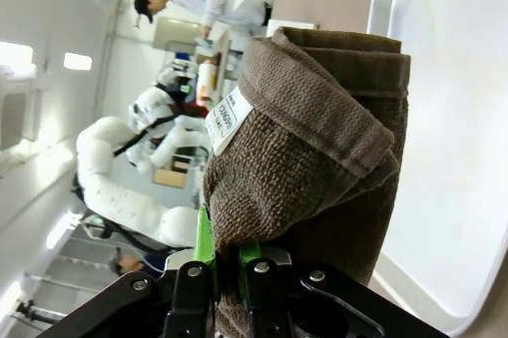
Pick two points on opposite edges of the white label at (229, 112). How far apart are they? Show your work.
Real size ≈ 2.1 cm
Opposite edges: (210, 140), (242, 94)
Size in the image = √((242 - 210)² + (140 - 94)²) = 56 px
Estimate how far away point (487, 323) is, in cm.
19.5
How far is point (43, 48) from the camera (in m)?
3.378
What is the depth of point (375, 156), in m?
0.105
